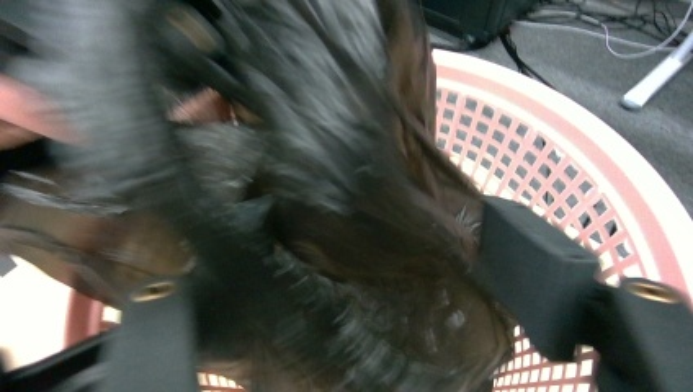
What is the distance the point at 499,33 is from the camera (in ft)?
5.307

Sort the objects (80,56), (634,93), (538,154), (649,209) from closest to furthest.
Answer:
(80,56) → (649,209) → (538,154) → (634,93)

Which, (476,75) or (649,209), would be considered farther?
(476,75)

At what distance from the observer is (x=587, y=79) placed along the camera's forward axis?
1470mm

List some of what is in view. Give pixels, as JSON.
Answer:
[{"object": "bag", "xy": [344, 245]}]

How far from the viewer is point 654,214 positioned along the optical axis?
15.4 centimetres

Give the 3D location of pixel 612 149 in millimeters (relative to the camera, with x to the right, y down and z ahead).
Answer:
(131, -23, 173)

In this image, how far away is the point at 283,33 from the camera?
0.066m

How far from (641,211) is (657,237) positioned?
1.3 centimetres

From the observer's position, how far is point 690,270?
14.0 cm

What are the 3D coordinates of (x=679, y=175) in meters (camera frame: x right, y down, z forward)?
(1.117, -0.071, 1.177)

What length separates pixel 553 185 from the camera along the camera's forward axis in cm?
20.5

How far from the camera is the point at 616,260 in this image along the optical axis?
169mm

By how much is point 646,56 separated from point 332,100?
2.028 m

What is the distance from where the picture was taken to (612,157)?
171 millimetres

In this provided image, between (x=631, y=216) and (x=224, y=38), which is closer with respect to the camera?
(x=224, y=38)

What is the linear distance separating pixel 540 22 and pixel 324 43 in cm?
207.6

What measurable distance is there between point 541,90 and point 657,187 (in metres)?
0.074
